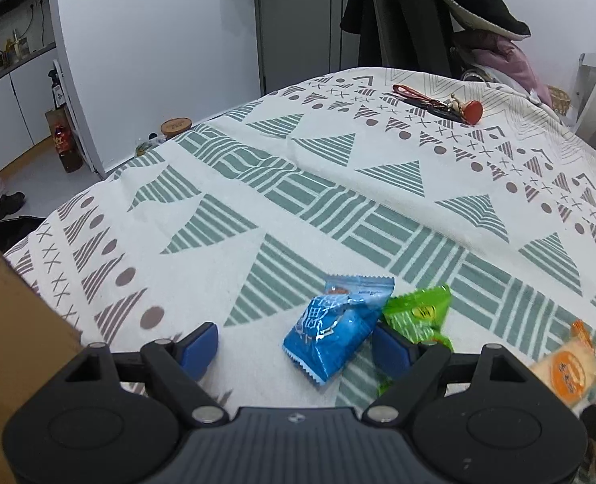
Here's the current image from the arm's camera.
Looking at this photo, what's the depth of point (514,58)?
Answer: about 0.446 metres
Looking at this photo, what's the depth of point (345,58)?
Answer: about 1.068 metres
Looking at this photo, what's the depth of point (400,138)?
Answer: about 0.323 metres
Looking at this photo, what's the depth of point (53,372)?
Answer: about 0.100 metres
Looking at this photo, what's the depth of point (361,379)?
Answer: about 0.142 metres
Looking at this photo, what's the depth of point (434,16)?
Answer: about 0.426 metres
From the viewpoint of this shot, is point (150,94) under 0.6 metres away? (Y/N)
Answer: N
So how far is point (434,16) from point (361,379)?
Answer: about 0.648 metres
